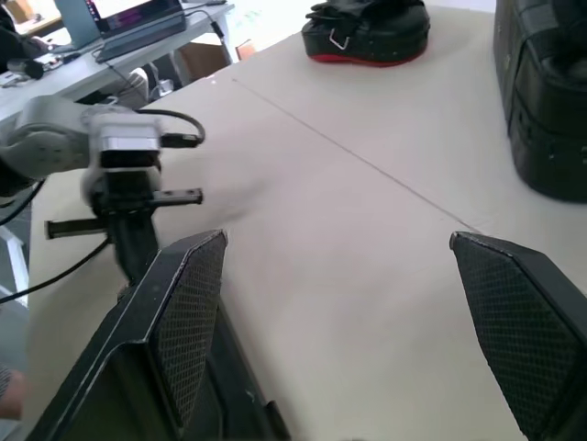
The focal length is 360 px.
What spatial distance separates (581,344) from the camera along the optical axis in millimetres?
56

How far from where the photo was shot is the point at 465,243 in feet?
0.31

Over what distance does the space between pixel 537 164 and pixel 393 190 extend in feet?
0.40

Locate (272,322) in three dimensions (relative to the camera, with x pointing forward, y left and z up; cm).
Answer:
(27.9, 1.2, -7.9)

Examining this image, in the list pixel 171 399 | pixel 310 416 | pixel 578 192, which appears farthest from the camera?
pixel 578 192

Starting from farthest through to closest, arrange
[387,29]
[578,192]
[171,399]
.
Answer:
[387,29], [578,192], [171,399]

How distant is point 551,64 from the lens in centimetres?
26.0

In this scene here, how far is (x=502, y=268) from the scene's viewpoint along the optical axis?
77 mm

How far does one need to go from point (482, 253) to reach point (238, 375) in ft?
0.67

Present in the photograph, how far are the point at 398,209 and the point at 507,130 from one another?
0.487 feet

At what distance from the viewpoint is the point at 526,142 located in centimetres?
29.4

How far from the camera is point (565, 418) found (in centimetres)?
6.2

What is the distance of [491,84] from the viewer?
43.6 centimetres

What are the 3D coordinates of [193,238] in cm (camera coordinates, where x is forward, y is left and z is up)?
(9.0, 2.4, -0.5)

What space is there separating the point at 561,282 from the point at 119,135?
0.31m

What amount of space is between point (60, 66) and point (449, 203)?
1282mm

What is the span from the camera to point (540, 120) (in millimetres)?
271

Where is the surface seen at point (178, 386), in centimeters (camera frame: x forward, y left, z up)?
(6.5, 2.0, -3.0)

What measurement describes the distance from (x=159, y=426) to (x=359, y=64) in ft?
1.97

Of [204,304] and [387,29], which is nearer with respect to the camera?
[204,304]

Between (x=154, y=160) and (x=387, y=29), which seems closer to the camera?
(x=154, y=160)

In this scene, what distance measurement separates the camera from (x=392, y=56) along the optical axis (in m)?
0.53

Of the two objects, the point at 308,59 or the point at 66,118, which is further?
the point at 308,59
